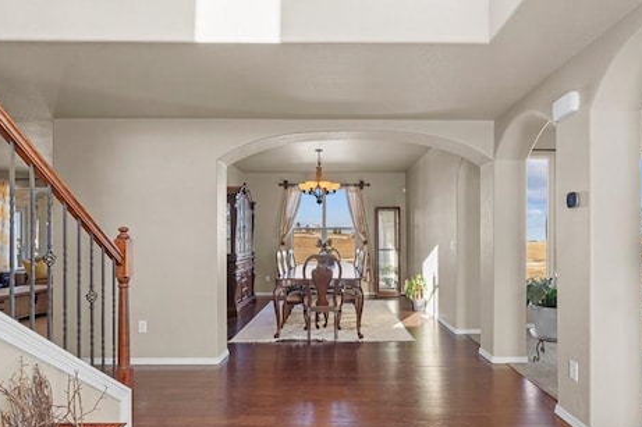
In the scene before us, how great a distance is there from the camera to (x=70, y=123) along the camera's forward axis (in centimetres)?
488

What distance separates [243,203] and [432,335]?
4251 mm

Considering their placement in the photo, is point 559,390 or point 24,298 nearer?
point 559,390

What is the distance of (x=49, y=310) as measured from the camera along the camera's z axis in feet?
8.68

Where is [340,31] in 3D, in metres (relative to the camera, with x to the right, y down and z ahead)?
(0.12, -1.09, 2.99)

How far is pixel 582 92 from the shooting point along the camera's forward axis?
2.99 metres

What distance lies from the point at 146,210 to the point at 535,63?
11.9 feet

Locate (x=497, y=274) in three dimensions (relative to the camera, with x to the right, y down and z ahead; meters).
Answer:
(1.73, 0.60, 4.66)

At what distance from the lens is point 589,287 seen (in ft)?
9.29

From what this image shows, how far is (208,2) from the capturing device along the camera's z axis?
3001 millimetres

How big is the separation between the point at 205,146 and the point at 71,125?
1317 millimetres

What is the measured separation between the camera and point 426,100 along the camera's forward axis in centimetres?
408

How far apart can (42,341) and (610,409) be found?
307 cm

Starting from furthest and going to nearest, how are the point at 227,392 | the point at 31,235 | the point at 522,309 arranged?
the point at 522,309 → the point at 227,392 → the point at 31,235

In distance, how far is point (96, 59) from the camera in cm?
334

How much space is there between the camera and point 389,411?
3278mm

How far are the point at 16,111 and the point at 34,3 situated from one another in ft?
6.46

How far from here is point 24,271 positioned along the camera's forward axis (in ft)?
29.5

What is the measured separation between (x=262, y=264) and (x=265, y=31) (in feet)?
25.2

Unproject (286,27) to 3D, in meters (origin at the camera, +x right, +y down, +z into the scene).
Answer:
(-0.21, -1.12, 3.00)

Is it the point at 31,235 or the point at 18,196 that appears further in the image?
the point at 18,196

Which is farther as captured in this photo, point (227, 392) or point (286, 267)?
point (286, 267)

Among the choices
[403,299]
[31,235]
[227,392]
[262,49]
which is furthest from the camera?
[403,299]
